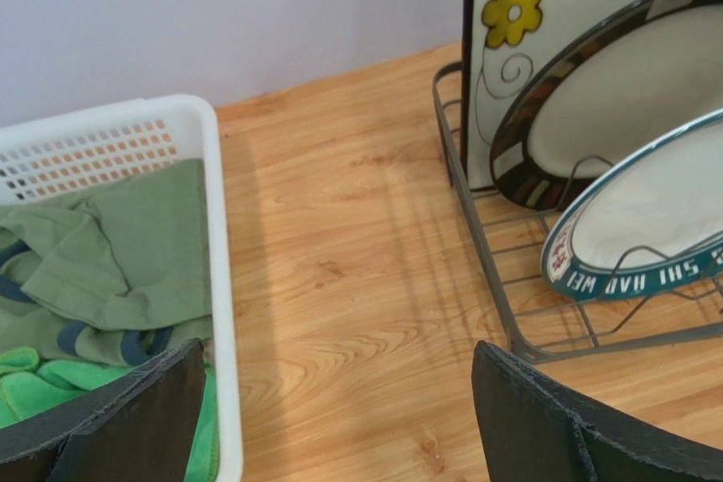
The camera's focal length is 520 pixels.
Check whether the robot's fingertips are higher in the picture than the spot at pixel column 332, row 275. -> No.
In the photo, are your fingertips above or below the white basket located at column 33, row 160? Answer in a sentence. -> The fingertips appear below the white basket located at column 33, row 160 in the photo.
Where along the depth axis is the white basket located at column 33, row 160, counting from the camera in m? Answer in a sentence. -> From the lens, the white basket is about 0.465 metres away.
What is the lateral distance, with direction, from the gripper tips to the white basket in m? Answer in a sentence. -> Centering the tool tip on the white basket calls for a sideways translation of 0.279 metres to the left.
